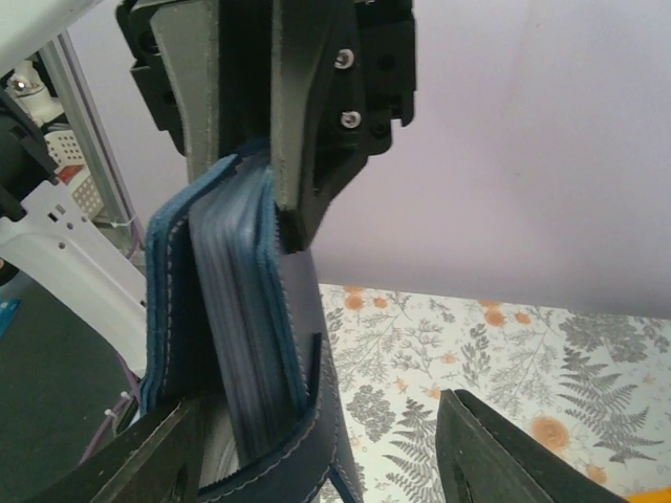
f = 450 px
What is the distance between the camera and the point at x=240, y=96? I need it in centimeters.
Approximately 12.9 cm
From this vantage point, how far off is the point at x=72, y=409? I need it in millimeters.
Approximately 545 mm
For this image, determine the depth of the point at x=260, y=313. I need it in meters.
Approximately 0.087 m
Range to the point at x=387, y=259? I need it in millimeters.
Approximately 717 mm
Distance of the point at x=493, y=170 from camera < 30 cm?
No
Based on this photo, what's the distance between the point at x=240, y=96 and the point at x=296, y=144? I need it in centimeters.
Approximately 3.4 cm
